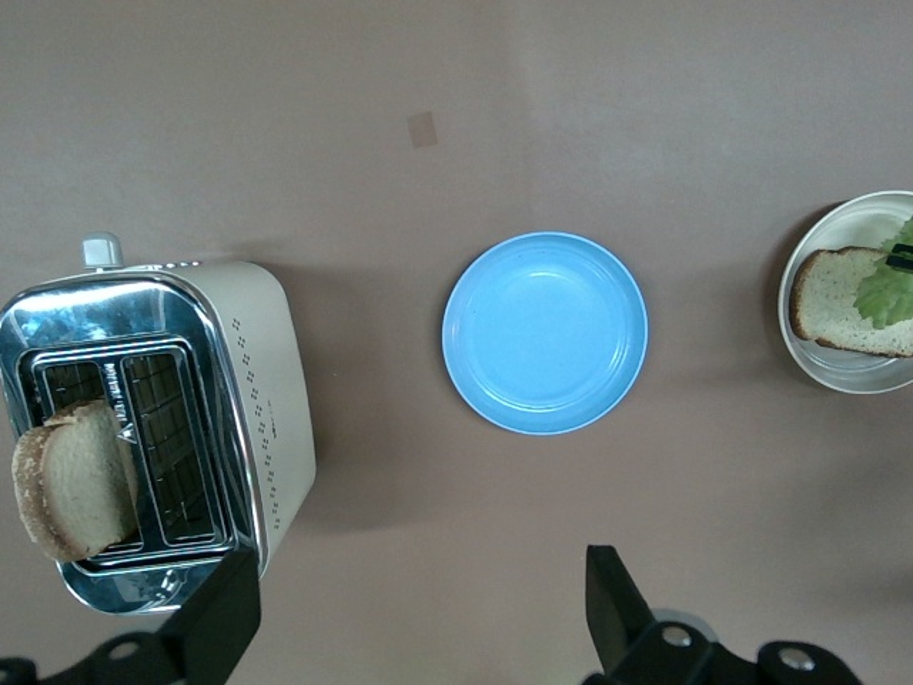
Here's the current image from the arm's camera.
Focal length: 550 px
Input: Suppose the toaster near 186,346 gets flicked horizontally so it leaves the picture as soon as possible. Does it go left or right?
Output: Left
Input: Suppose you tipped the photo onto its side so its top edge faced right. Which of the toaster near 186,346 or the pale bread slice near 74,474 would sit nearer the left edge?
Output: The pale bread slice
